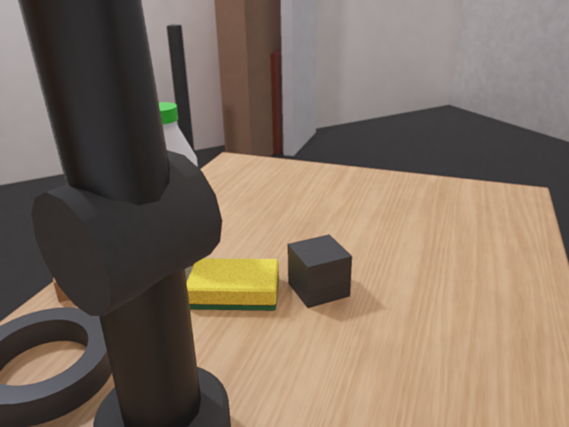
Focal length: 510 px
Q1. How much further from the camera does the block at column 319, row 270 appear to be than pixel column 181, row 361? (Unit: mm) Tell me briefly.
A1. Close to 171mm.

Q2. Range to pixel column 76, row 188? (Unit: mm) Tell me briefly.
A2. Roughly 246mm from the viewpoint.

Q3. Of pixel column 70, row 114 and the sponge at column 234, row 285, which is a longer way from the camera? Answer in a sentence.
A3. It's the sponge at column 234, row 285.

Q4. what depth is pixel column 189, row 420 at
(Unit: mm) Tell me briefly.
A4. 325mm or so.

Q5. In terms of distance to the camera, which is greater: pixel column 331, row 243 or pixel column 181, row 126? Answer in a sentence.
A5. I think pixel column 181, row 126.

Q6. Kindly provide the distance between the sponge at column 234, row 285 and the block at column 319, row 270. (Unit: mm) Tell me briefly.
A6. 82mm or so.

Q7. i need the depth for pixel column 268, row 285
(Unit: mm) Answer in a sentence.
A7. The camera is 479mm from pixel column 268, row 285.

